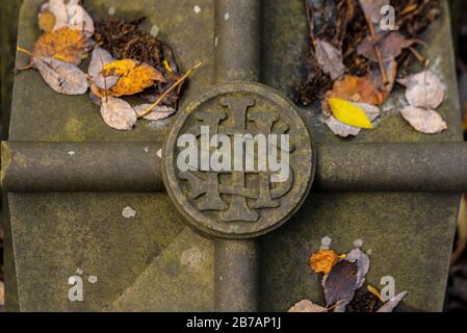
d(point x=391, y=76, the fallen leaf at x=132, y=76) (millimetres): 290
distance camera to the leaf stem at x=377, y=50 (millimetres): 932
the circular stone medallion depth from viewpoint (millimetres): 850
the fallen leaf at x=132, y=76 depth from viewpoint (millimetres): 900
